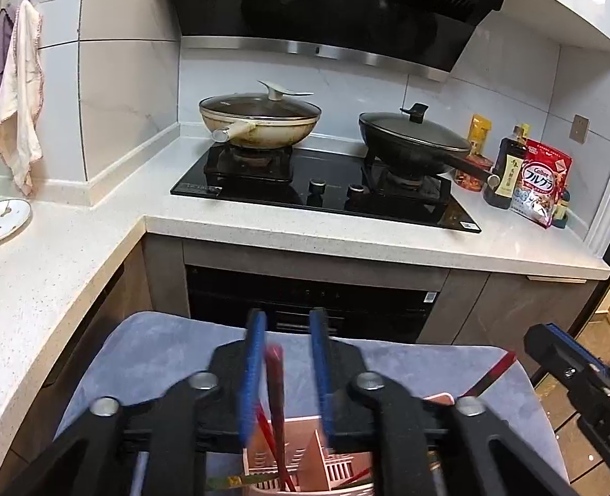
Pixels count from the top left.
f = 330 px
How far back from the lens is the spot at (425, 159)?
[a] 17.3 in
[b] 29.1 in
b
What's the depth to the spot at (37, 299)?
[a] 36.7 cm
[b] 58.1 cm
a
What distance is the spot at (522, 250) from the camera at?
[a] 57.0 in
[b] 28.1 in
b
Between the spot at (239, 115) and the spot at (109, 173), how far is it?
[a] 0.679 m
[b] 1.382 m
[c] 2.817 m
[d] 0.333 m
d
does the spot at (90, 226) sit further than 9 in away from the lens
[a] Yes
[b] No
a
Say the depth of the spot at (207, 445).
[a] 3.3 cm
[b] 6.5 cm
b
